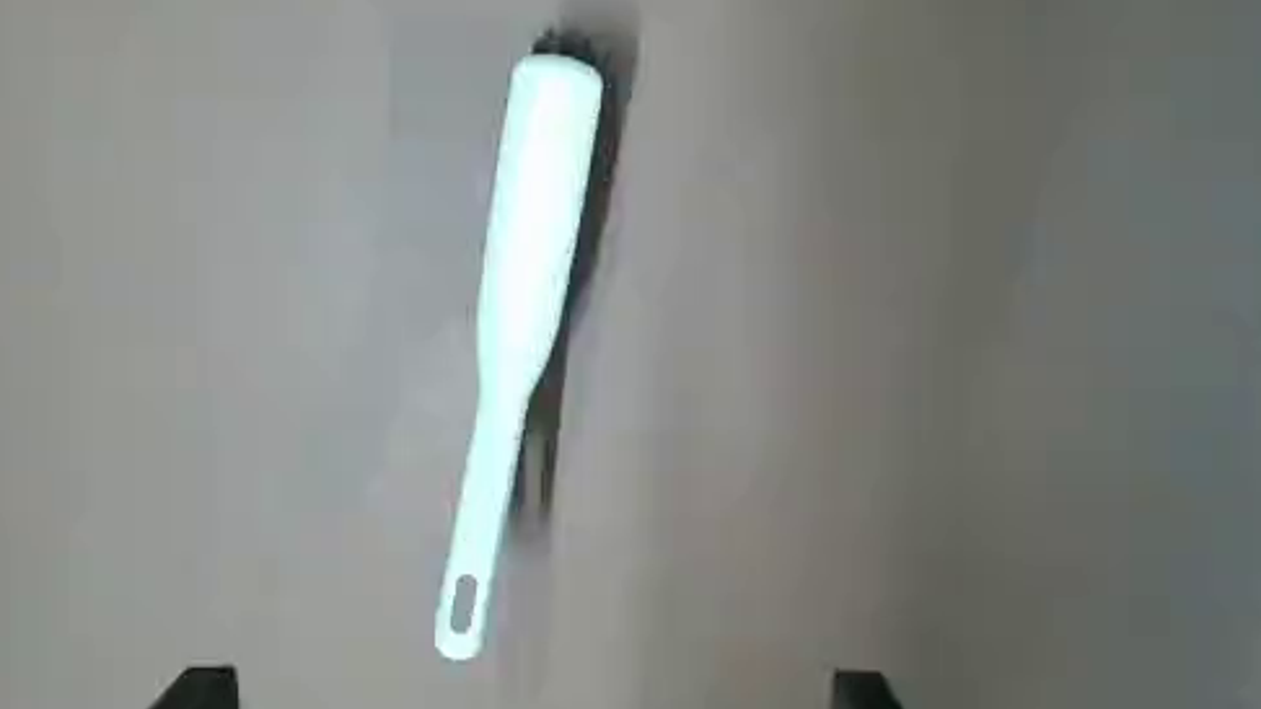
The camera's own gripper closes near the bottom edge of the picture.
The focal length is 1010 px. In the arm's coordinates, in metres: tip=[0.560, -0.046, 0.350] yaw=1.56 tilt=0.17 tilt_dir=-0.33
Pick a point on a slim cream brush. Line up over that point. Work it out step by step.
Slim cream brush: at (521, 288)
Spot straight below the gripper: (628, 258)
Error right in the picture ≈ -0.046 m
Error up in the picture ≈ -0.004 m
Picture right, in the arm's axes = (cos(yaw), sin(yaw)) = (cos(1.56), sin(1.56)) = (0.011, 1.000)
Picture up, in the arm's axes = (-sin(yaw), cos(yaw)) = (-1.000, 0.011)
Move = error right · picture right + error up · picture up = -0.046 · (0.011, 1.000) + (-0.004) · (-1.000, 0.011) = (0.003, -0.046) m
Target = tip + move = (0.560, -0.046) + (0.003, -0.046) = (0.563, -0.092) m
Length of the move = √(0.003² + (-0.046)²) = 0.046 m
Lined up before the move (within 0.02 m)? 0.046 ≥ 0.02, so no
